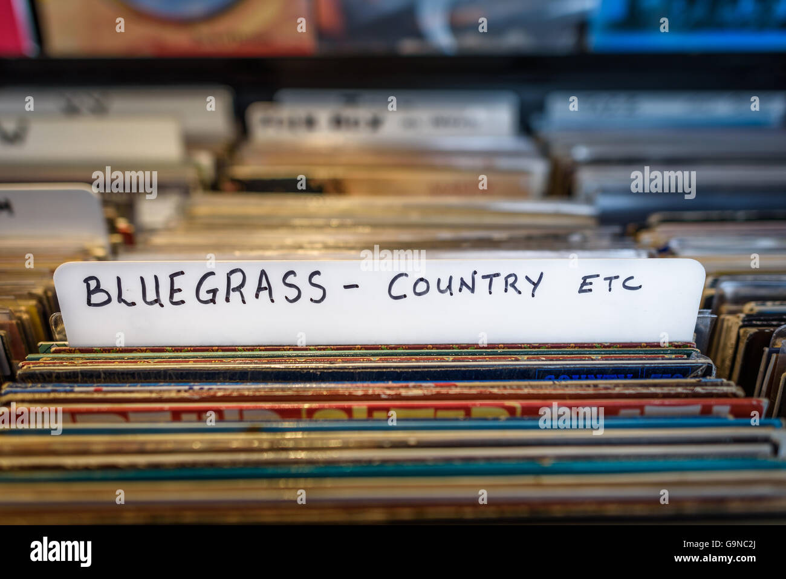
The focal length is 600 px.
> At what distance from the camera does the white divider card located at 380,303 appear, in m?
The camera is 0.295m from the white divider card located at 380,303.
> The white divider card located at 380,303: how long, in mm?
Probably 310mm.
